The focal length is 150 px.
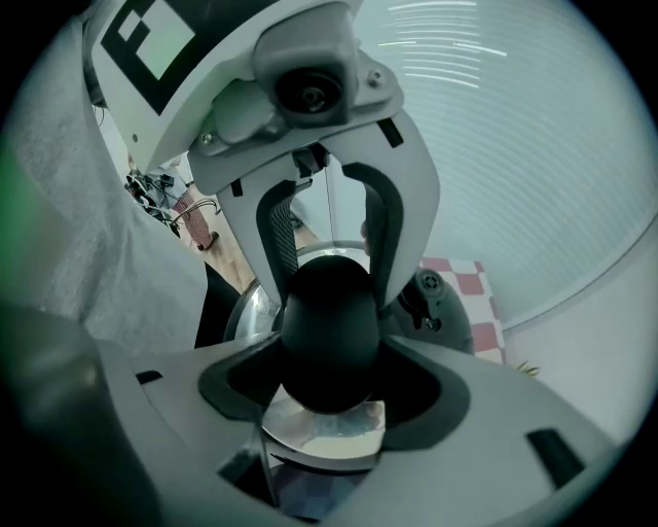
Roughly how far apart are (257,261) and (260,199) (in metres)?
0.04

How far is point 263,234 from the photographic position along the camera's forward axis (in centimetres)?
8.0

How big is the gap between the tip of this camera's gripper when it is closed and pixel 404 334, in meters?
0.07

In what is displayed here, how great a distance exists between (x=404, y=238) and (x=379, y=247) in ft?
0.06

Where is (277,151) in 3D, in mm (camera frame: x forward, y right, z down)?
(57, -23, -46)

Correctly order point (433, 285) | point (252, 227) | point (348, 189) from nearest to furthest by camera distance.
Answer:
point (252, 227) → point (433, 285) → point (348, 189)

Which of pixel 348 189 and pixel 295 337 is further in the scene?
pixel 348 189

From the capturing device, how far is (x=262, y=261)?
8.8cm

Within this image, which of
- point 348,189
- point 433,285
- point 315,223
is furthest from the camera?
point 315,223

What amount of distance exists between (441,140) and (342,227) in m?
0.73

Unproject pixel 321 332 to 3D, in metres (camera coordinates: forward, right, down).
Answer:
(0.097, -0.006, 0.048)

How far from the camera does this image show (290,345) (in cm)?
9.3

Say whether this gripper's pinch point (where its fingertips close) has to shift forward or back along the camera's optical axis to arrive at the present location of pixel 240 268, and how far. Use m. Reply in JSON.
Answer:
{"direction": "forward", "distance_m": 1.254}

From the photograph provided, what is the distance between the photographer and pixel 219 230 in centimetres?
172.6

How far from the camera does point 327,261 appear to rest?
12.3 centimetres

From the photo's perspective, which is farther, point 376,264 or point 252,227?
point 376,264

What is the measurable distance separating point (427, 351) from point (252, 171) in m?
0.12

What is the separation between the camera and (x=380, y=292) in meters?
0.10

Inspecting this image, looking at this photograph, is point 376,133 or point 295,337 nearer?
point 376,133

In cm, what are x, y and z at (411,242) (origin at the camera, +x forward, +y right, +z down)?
(7.4, 4.1, -0.9)

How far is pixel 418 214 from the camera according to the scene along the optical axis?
0.217 ft

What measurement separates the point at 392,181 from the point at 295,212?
167.1cm

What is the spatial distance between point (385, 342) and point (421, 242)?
0.213 feet

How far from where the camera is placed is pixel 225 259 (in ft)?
4.76

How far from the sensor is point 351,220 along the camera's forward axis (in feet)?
2.84

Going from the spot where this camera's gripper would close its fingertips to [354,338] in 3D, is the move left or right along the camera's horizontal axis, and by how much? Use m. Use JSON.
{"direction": "right", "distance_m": 0.022}

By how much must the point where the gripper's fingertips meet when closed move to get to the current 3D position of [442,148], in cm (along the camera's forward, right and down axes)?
(19.3, 29.4, -33.8)
